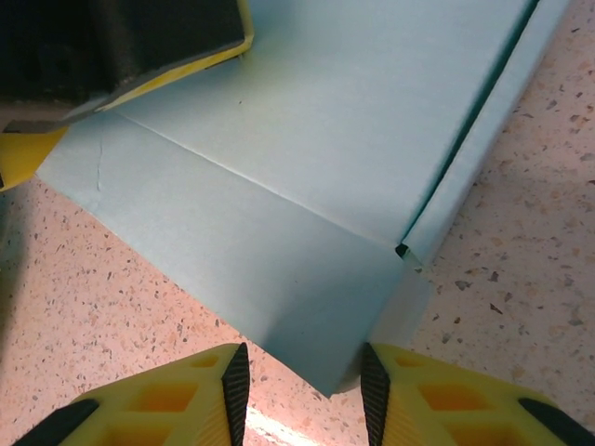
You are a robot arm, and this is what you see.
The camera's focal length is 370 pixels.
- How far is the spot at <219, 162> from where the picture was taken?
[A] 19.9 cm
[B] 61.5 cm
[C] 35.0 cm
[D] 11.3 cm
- D
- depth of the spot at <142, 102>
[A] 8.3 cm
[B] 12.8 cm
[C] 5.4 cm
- B
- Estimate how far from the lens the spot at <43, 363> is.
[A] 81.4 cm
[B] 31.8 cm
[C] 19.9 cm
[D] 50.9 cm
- C
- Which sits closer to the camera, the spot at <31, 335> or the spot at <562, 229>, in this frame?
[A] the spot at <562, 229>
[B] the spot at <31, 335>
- A
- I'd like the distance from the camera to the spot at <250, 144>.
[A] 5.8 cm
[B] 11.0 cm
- B
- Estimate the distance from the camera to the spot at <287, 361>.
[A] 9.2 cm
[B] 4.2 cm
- A
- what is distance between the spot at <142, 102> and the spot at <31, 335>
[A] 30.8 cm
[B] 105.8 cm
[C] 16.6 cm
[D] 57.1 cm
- C
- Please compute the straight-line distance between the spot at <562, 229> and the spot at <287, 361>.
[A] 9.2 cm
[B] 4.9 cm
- A
